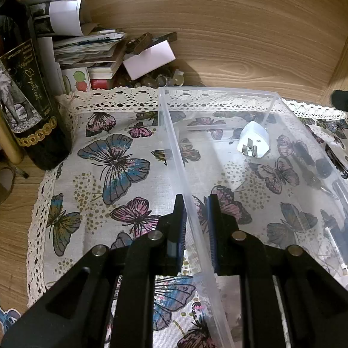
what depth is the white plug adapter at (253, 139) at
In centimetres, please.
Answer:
22.4 cm
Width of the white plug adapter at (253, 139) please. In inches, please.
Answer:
1.5 in
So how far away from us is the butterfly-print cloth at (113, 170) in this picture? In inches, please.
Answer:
7.7 in
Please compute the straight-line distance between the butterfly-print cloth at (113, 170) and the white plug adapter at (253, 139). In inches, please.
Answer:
6.8 in
